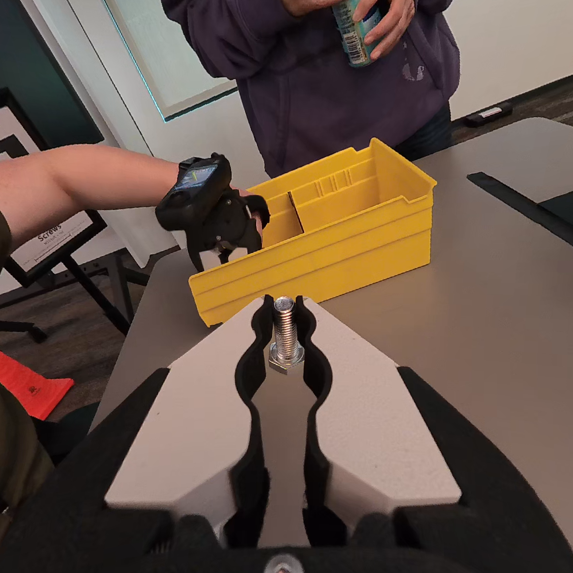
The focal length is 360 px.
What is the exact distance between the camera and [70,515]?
0.06 metres

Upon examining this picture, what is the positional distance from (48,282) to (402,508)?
1.95 metres

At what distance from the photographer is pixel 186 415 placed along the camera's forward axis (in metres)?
0.08

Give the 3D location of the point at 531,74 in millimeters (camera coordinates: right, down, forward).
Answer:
(1719, -1462, 2691)

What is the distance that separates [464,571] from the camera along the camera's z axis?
46 mm

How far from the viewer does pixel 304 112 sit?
2.191 ft

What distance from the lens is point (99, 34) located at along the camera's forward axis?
240.2 centimetres

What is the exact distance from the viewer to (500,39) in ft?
8.46

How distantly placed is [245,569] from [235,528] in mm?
261

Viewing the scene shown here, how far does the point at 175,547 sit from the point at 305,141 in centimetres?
72.2

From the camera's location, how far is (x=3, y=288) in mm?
2871

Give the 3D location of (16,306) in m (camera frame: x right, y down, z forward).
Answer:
(-2.244, 0.184, 2.987)

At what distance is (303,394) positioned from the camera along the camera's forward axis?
0.34m

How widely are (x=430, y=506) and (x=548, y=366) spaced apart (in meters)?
0.29

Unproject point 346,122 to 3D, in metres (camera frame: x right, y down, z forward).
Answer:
(0.106, -0.283, 0.668)

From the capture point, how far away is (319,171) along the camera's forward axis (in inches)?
22.11

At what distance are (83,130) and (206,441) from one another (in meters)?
1.48

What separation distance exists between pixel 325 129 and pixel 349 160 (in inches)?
5.90
